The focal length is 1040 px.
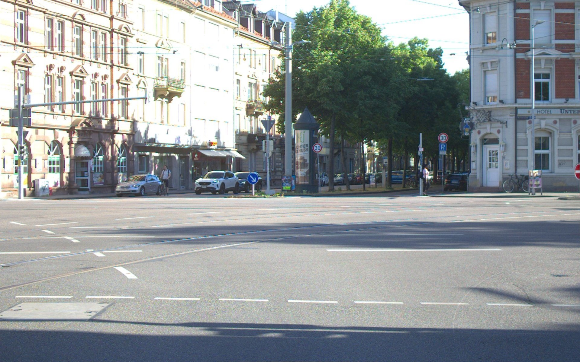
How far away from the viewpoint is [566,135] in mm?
57510

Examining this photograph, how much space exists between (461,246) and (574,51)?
42.3 metres

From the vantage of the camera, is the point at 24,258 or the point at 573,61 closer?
the point at 24,258

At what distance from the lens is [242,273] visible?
13580mm

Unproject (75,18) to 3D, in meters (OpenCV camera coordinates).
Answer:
(-13.78, -10.27, 67.15)

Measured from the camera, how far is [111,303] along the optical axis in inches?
417

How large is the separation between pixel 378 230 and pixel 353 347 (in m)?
13.6

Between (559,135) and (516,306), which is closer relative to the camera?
(516,306)

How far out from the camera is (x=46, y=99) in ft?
208

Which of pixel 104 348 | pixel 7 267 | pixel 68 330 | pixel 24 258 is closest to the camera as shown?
pixel 104 348

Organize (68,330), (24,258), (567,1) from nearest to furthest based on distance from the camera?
1. (68,330)
2. (24,258)
3. (567,1)

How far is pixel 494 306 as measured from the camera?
10992mm

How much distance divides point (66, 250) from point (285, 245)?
12.0ft

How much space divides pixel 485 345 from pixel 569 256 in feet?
27.0

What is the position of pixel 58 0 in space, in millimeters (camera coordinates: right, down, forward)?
(-14433, -11052, 64990)

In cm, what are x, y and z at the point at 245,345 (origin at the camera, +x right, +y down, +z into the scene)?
(-35, 137, 846)

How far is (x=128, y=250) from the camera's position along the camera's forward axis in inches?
663

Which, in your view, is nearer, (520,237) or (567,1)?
(520,237)

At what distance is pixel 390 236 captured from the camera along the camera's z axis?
19954 millimetres

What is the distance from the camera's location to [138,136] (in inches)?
2973

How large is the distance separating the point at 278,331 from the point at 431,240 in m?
10.6

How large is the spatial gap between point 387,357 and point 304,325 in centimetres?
154

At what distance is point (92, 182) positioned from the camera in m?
69.9
